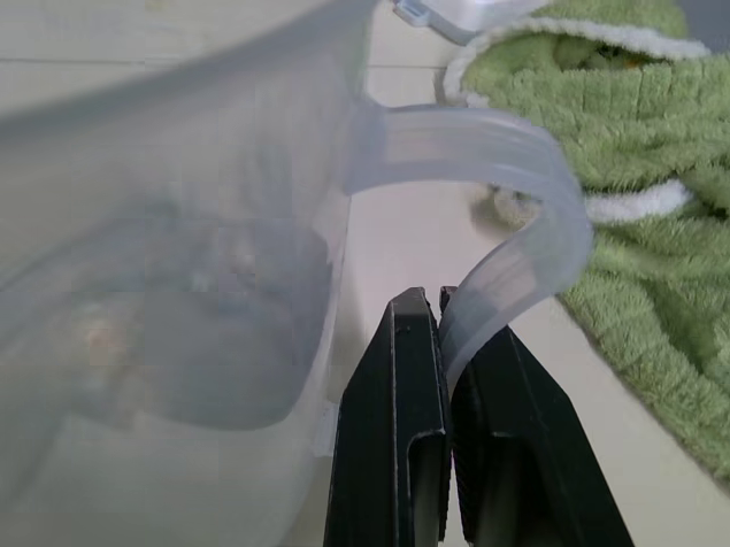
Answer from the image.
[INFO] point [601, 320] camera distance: 158 millimetres
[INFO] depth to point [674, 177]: 162 millimetres
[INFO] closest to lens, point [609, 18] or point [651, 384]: Point [651, 384]
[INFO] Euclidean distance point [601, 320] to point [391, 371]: 120 millimetres
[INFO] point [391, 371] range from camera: 68 millimetres
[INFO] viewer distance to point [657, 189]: 158 millimetres
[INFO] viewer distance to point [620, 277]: 164 millimetres
